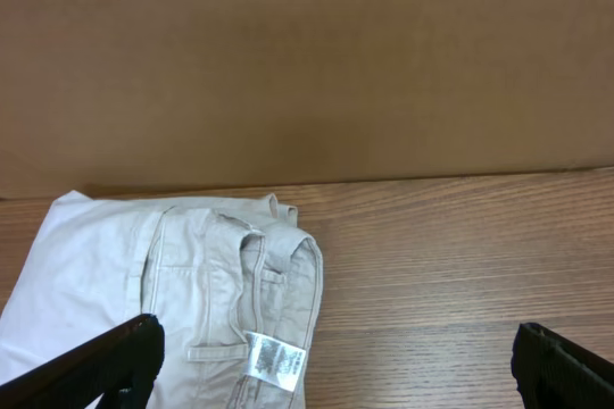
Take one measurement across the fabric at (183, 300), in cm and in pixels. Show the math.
Actual size ≈ 27.4 cm
Edge pixels: (11, 298), (319, 303)
Apparent size = √((319 − 11)² + (303 − 298)²) = 308 px
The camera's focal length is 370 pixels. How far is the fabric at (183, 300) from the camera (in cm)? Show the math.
Distance = focal length × actual size / apparent size = 370 × 27.4 / 308 = 32.9 cm
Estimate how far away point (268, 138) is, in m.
0.352
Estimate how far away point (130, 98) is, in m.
0.292
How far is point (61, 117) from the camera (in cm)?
30.9
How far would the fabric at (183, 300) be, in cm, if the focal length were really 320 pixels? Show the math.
Distance = focal length × actual size / apparent size = 320 × 27.4 / 308 = 28.5 cm
